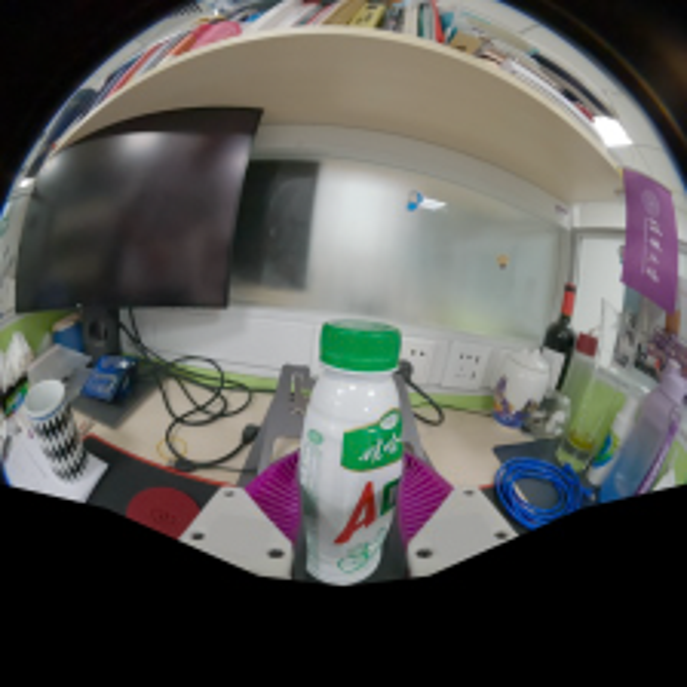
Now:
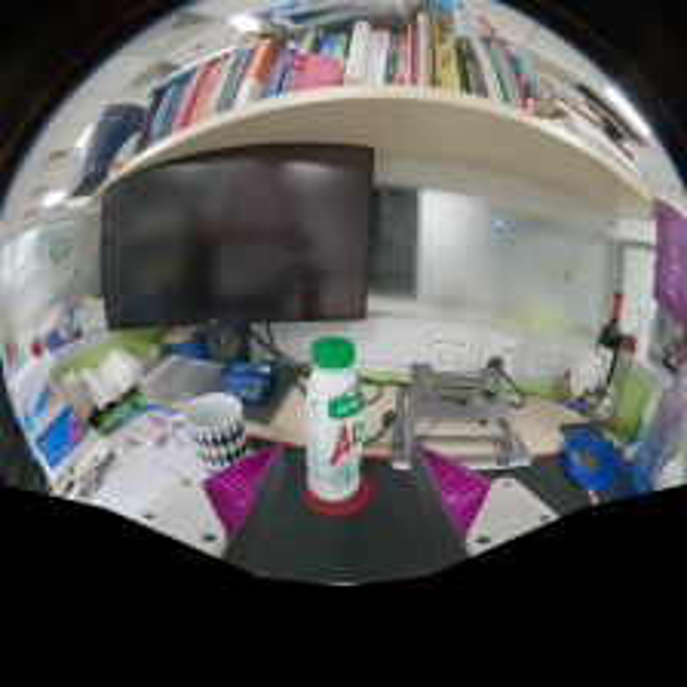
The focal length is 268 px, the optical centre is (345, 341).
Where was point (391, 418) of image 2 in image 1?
[252, 434]
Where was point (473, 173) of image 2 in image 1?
[386, 141]
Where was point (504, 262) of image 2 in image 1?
[416, 244]
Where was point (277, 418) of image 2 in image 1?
[128, 423]
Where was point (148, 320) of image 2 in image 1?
[37, 302]
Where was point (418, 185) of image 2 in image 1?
[315, 152]
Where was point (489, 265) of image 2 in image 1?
[395, 247]
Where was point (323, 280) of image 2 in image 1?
[183, 256]
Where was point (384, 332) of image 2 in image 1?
[258, 327]
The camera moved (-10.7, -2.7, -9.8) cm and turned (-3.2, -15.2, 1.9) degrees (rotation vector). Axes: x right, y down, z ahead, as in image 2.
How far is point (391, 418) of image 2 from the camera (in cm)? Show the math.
Same point in image 1: (252, 434)
Lens distortion: too large to triangulate
Depth ≈ 45.5 cm
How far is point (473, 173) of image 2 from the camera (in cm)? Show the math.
Same point in image 1: (386, 141)
Lens distortion: too large to triangulate
Depth ≈ 39.8 cm
